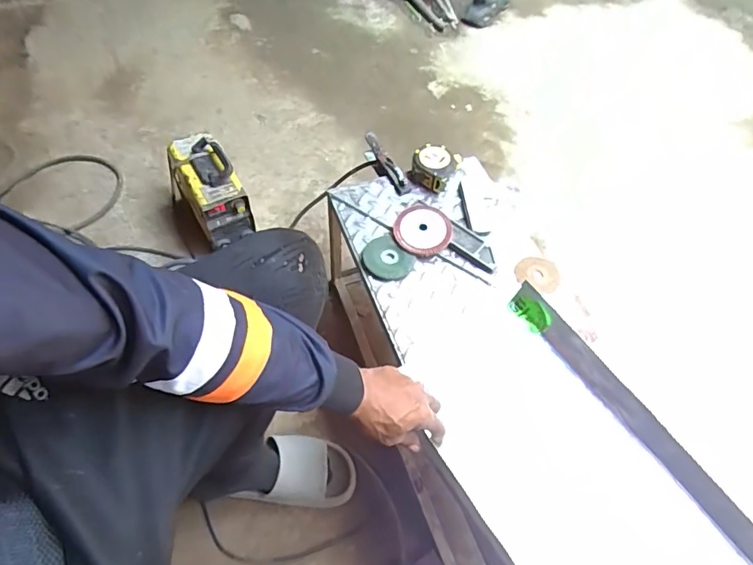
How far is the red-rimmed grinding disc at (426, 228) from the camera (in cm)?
79.1
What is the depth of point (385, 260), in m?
0.768
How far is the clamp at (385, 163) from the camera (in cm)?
90.1
